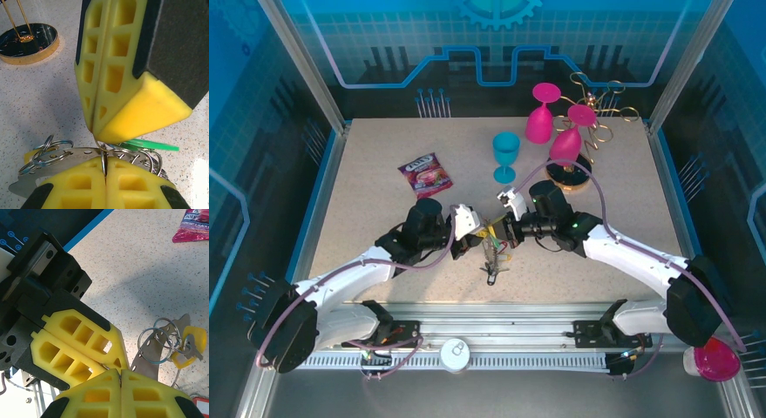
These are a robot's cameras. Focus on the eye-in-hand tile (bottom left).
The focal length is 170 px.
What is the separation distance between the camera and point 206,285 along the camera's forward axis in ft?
0.89

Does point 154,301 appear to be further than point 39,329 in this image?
Yes

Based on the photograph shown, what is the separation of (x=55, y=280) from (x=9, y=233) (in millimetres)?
542

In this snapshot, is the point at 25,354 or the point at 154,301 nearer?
the point at 25,354

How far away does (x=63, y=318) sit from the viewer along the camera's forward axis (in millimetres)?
102

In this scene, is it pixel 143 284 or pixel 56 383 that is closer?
pixel 56 383

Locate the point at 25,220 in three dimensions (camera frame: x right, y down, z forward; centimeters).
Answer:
(-24.2, -28.7, 54.4)

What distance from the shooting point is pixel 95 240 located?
520 mm

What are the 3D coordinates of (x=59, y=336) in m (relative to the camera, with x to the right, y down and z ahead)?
(-0.026, 0.013, 0.102)

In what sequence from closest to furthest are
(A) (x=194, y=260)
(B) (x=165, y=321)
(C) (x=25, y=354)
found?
1. (C) (x=25, y=354)
2. (B) (x=165, y=321)
3. (A) (x=194, y=260)

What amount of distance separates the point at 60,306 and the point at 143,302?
243mm

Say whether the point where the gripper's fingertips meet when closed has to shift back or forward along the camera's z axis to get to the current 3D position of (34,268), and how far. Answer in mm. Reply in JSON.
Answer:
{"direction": "forward", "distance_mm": 21}

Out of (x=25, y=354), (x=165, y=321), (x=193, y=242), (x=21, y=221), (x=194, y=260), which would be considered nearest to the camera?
(x=25, y=354)

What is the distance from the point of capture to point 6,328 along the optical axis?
0.11 meters

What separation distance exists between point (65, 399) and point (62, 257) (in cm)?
9.9

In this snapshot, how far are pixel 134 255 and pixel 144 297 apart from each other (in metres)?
0.13

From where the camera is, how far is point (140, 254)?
1.266 ft

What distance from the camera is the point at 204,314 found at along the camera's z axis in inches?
9.88

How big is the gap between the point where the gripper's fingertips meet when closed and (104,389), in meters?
0.02

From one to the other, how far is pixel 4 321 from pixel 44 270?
0.04 metres

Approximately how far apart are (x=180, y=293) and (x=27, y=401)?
0.37 meters

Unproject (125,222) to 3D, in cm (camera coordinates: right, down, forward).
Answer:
(6.0, -25.8, 48.0)

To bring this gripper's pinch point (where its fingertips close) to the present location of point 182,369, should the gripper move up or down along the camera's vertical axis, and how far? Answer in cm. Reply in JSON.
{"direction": "down", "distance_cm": 4.5}

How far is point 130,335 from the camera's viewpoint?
0.30m

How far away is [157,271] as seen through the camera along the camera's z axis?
1.111 ft

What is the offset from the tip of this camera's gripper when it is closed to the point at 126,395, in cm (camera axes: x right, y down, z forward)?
(-0.1, -0.4, -2.9)

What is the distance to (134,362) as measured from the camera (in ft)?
0.37
